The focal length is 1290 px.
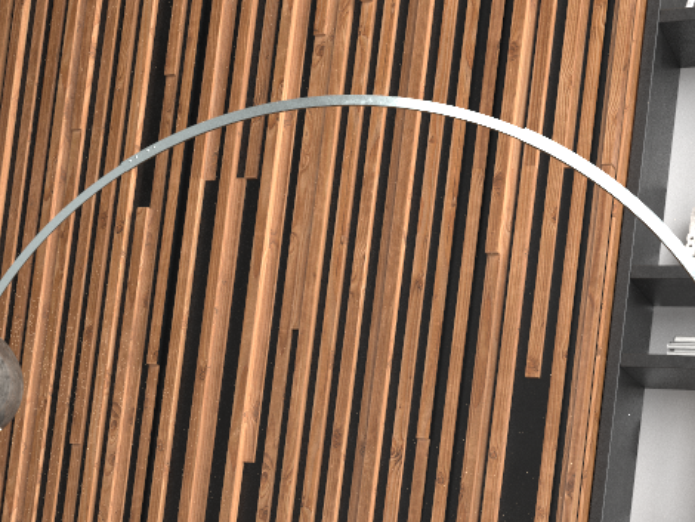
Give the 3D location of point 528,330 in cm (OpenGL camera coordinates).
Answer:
(56, -21, -404)

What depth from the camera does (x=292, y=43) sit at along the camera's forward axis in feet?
15.5

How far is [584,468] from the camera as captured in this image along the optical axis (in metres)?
3.92

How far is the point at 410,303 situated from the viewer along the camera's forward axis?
4235 mm

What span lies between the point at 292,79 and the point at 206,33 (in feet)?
1.40

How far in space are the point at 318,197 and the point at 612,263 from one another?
3.33 ft

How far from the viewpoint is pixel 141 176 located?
4881 millimetres

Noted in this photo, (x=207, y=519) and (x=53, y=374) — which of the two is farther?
(x=53, y=374)

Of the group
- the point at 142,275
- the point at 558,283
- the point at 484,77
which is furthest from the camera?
the point at 142,275

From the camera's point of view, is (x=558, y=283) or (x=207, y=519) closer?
(x=558, y=283)

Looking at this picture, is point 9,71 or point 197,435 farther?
point 9,71

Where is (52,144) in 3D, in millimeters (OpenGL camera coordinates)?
(-1086, 410, -5068)

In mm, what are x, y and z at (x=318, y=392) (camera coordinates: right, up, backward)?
(-96, -426, -4279)

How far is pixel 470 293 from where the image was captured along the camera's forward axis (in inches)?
163

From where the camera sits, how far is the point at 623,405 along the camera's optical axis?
4083 millimetres

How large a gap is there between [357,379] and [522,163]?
0.85m

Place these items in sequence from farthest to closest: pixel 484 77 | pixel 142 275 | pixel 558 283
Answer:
pixel 142 275
pixel 484 77
pixel 558 283

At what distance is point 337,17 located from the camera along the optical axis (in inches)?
183

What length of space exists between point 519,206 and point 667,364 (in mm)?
672

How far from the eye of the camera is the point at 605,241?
4.03 meters

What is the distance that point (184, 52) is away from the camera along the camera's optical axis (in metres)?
4.94

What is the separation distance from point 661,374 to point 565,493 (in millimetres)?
537

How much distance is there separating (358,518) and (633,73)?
5.37ft
